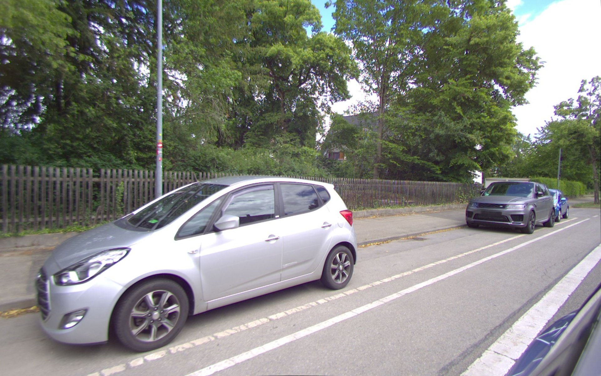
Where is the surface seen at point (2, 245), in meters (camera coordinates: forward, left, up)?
(5.43, 5.13, -1.03)

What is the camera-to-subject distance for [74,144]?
7.12 metres

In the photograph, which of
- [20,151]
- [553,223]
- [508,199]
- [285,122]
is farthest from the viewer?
[285,122]

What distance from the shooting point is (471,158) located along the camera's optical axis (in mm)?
17330

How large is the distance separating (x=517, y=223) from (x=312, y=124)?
23.0m

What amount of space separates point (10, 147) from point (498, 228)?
45.1ft

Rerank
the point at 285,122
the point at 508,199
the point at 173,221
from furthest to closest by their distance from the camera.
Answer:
the point at 285,122 > the point at 508,199 > the point at 173,221

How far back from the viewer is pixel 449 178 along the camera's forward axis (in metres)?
18.2

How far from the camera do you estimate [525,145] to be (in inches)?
1805

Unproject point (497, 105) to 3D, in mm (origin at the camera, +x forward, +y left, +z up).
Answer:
(19960, -12909, 4894)

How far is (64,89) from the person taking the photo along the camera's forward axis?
21.3 feet

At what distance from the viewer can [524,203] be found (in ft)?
33.4

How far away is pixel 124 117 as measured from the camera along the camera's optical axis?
710cm

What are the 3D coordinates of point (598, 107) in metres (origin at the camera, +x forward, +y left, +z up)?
(28.14, -27.36, 6.69)

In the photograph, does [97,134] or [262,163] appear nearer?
[97,134]

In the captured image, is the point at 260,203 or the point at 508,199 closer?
the point at 260,203

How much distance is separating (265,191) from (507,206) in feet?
31.7

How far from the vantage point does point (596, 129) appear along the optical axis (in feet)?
84.1

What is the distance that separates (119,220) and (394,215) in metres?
10.7

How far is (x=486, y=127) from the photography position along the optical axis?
55.4 feet

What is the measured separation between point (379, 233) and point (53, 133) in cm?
822

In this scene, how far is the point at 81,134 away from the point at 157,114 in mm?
1990

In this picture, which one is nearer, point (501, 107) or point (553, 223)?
point (553, 223)
